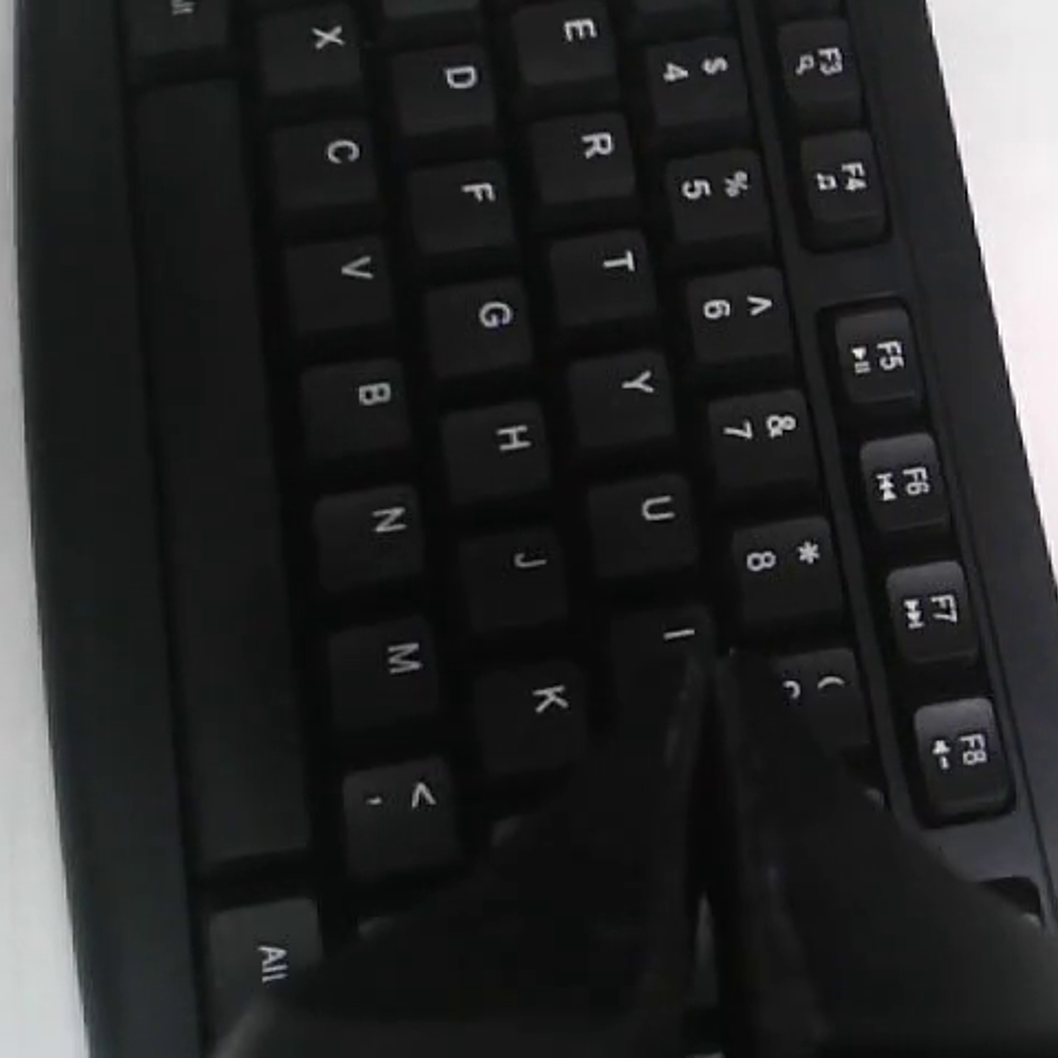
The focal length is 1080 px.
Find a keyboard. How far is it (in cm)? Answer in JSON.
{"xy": [433, 331], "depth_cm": 15.6}
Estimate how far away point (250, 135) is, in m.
0.16
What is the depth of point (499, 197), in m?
0.16
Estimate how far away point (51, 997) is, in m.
0.16
